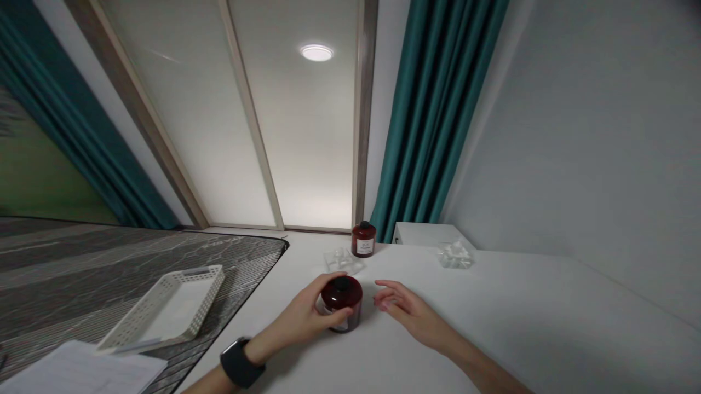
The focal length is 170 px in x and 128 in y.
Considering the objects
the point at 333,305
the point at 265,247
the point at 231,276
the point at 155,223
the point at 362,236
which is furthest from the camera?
the point at 155,223

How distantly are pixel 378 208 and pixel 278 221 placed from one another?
117.4 centimetres

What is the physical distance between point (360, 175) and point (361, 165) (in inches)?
3.82

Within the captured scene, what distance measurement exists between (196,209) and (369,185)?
207.0 centimetres

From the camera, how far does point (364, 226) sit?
0.50 m

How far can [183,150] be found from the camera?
4.984 feet

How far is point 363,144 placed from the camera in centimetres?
117.1

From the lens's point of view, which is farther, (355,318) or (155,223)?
(155,223)

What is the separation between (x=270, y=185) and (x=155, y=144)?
103.2 cm

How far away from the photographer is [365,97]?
1.02m

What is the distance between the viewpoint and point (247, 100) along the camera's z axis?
1192mm

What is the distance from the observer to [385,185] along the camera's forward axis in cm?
120.4

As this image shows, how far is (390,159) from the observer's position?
3.577 ft

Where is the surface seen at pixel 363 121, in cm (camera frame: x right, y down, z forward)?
(8.6, -66.3, 109.2)

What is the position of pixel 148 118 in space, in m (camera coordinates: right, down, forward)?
(-1.602, -0.855, 1.369)

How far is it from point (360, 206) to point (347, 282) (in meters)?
1.16

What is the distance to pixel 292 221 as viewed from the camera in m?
1.99

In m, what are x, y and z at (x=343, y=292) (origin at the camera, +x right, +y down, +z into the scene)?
(-0.012, 0.216, 0.300)

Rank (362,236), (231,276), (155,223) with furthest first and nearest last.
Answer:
1. (155,223)
2. (231,276)
3. (362,236)

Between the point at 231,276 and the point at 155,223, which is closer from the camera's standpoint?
the point at 231,276

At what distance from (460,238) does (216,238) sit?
1.15 metres

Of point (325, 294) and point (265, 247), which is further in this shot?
point (265, 247)

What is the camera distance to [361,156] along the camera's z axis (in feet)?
4.02
